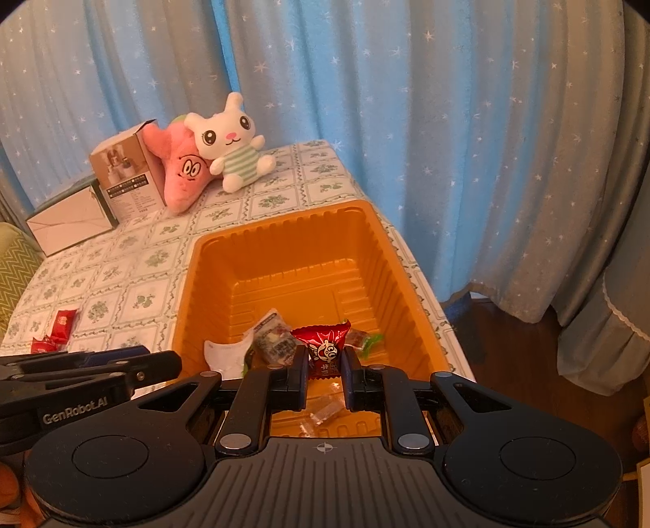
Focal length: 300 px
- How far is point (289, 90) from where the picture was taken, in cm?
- Approx. 62 cm
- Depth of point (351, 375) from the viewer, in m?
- Approx. 0.10 m
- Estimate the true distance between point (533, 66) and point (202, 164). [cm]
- Approx. 86 cm
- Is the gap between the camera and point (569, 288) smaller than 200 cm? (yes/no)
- Yes
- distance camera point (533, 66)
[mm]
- Approx. 499 mm
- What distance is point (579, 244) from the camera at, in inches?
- Approx. 30 in
